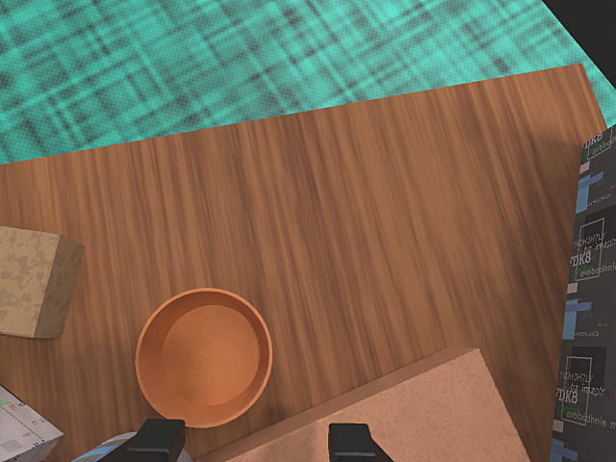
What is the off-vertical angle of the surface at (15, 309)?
90°
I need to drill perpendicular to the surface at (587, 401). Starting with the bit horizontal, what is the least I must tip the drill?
0°
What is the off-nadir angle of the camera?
14°
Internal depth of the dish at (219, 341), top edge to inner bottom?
2.0 cm
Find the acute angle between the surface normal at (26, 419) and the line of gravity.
90°
